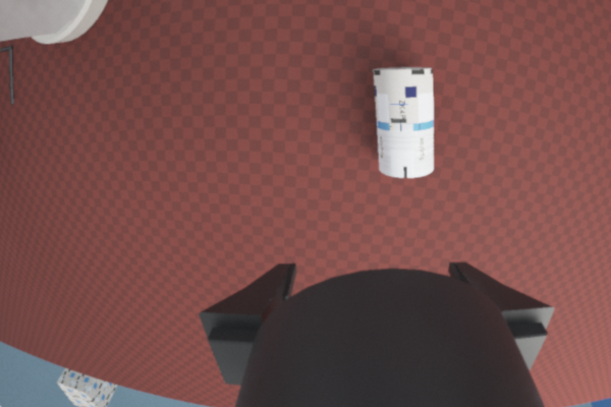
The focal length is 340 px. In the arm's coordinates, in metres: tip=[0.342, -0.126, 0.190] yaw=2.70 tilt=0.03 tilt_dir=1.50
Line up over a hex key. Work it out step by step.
Hex key: at (10, 70)
Spot straight below the gripper: (363, 182)
Gap right in the image: about -0.294 m
Gap up in the image: about 0.131 m
Image right, in the arm's axes = (cos(yaw), sin(yaw)) = (cos(2.70), sin(2.70)) = (-0.904, 0.427)
Image up, in the arm's axes = (-sin(yaw), cos(yaw)) = (-0.427, -0.904)
Move = gap right * image right + gap up * image up = -0.294 * (-0.904, 0.427) + 0.131 * (-0.427, -0.904) = (0.210, -0.244) m
Goal = tip + move = (0.342, -0.126) + (0.210, -0.244) = (0.552, -0.370) m
Distance to move = sqrt(0.210^2 + (-0.244)^2) = 0.322 m
Lined up before the move (within 0.02 m)? 0.322 >= 0.02, so no
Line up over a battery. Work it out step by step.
Battery: at (404, 120)
Spot straight below the gripper: (363, 182)
Gap right in the image: about 0.021 m
Gap up in the image: about 0.047 m
Image right, in the arm's axes = (cos(yaw), sin(yaw)) = (cos(2.70), sin(2.70)) = (-0.904, 0.427)
Image up, in the arm's axes = (-sin(yaw), cos(yaw)) = (-0.427, -0.904)
Move = gap right * image right + gap up * image up = 0.021 * (-0.904, 0.427) + 0.047 * (-0.427, -0.904) = (-0.039, -0.034) m
Goal = tip + move = (0.342, -0.126) + (-0.039, -0.034) = (0.303, -0.160) m
Distance to move = sqrt((-0.039)^2 + (-0.034)^2) = 0.052 m
Lined up before the move (within 0.02 m)? 0.052 >= 0.02, so no
